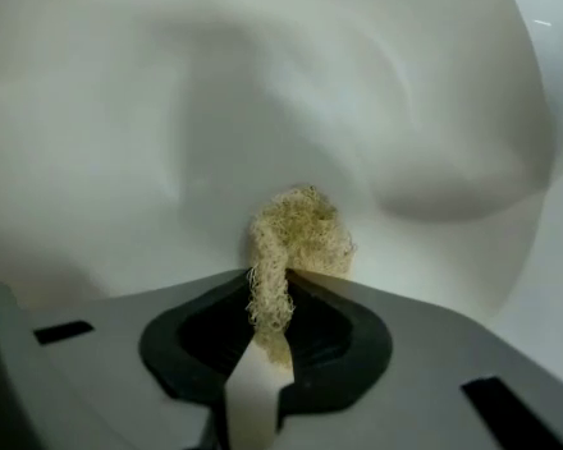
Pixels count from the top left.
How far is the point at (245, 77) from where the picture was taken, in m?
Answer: 0.098
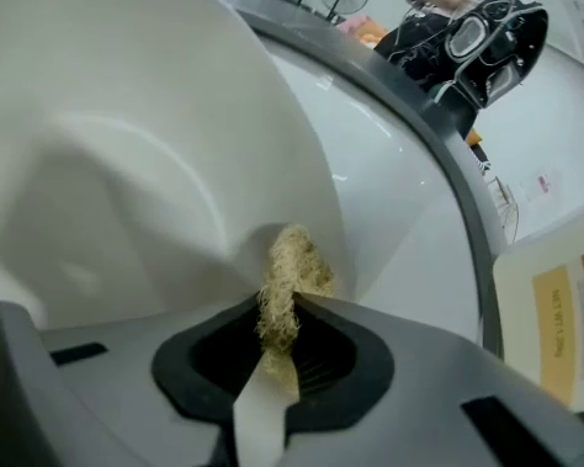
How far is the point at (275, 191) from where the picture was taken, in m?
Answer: 0.132
